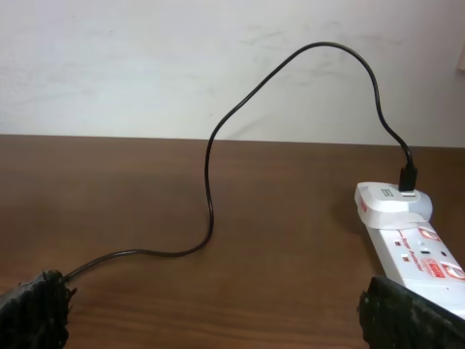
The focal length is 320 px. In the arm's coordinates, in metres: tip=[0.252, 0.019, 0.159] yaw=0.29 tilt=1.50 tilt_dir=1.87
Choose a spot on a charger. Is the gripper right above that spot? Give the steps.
Charger: pixel (207, 184)
Going straight down, the gripper lands: below the picture
Offset right in the picture ≈ -0.024 m
Offset up in the picture ≈ 0.346 m
Picture right, in the arm's axes = (cos(yaw), sin(yaw)) = (cos(0.29), sin(0.29)) = (0.958, 0.286)
Picture up, in the arm's axes = (-sin(yaw), cos(yaw)) = (-0.286, 0.958)
Move = offset right × picture right + offset up × picture up = -0.024 × (0.958, 0.286) + 0.346 × (-0.286, 0.958) = (-0.122, 0.325) m
New position = tip + move = (0.252, 0.019) + (-0.122, 0.325) = (0.130, 0.344) m
Distance to move = √((-0.122)² + 0.325²) = 0.347 m
Lined up (within 0.02 m)? 0.347 ≥ 0.02, so no
